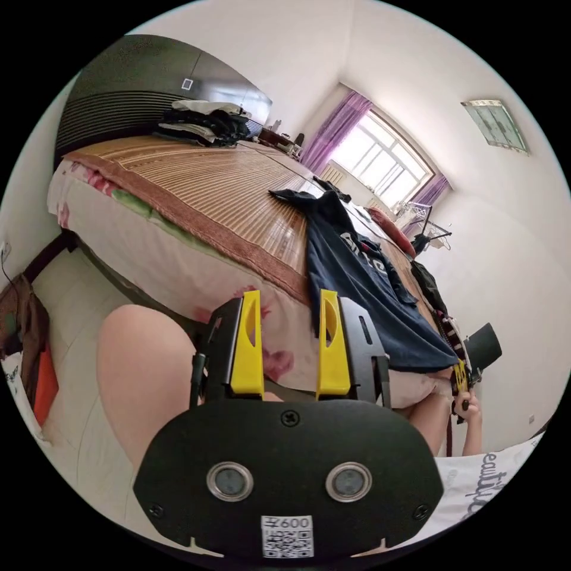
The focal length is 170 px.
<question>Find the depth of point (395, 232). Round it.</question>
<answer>1.72 meters</answer>
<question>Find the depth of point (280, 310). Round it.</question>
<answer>0.30 meters</answer>
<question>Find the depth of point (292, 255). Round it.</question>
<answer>0.39 meters</answer>
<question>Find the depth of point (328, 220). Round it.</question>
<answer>0.61 meters</answer>
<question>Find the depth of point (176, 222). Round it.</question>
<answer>0.25 meters</answer>
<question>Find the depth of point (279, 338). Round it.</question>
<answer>0.32 meters</answer>
